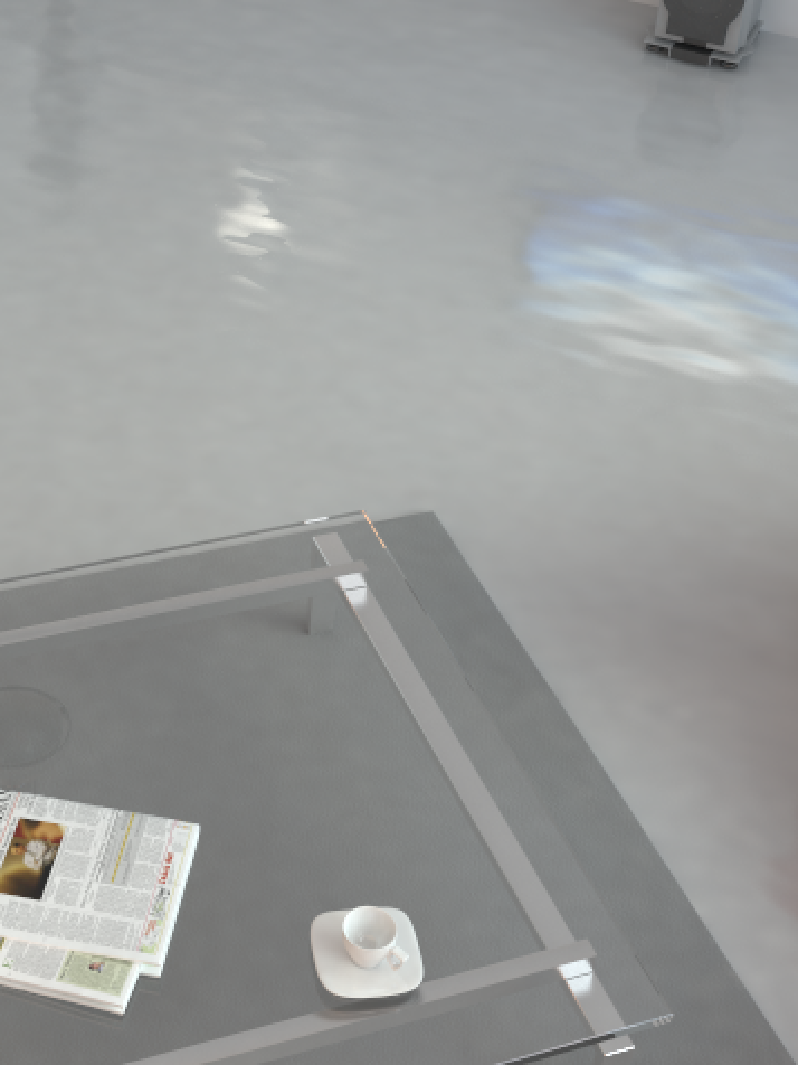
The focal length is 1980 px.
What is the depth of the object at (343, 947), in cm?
281.2
